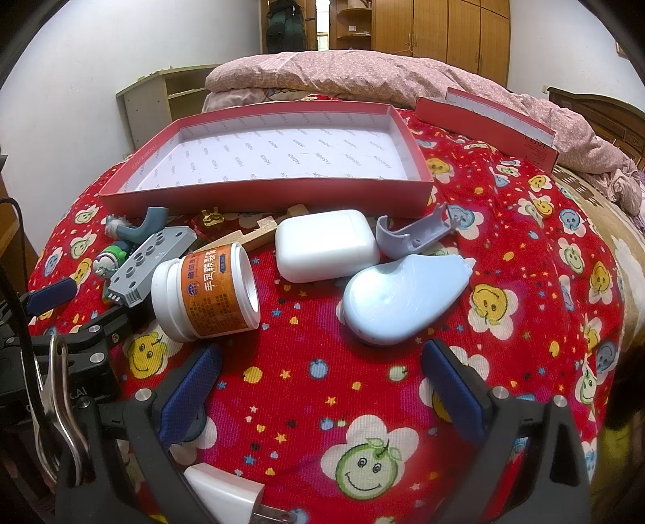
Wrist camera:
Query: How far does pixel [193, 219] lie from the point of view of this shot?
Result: Approx. 15 centimeters.
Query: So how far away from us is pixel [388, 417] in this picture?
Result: Approx. 9 centimeters.
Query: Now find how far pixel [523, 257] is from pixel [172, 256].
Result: Approx. 22 centimeters.
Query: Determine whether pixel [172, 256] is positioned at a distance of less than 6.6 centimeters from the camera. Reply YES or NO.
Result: NO.
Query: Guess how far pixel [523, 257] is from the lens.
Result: Approx. 13 centimeters.
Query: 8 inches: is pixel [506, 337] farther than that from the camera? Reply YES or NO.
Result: NO.
